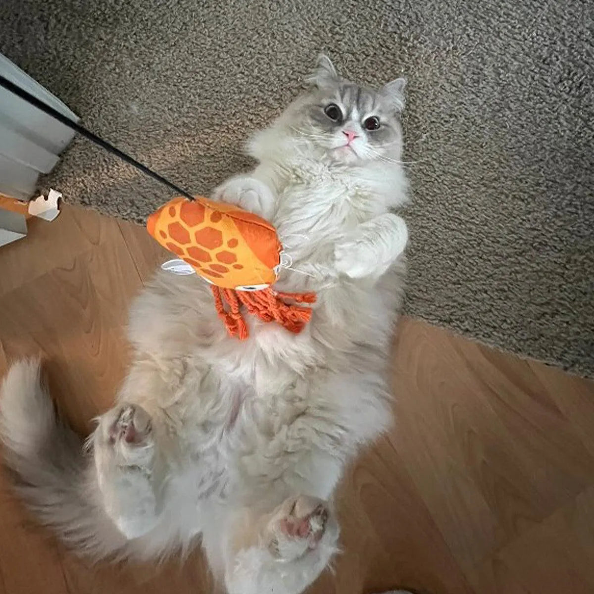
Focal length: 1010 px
Behind the orange plush toy at [231, 260], at a greater camera distance, sits the spot at [510, 116], by 0.39 m.
The depth at the spot at [492, 324] is 1.23 m.
Along the camera's viewing axis, the spot at [491, 41] is 1.35 m out.
The estimated depth of the spot at [100, 43] from the camera is 1.37 m.
The Euclidean distance from the orange plush toy at [231, 260] to the spot at [491, 41] measures 0.61 m.
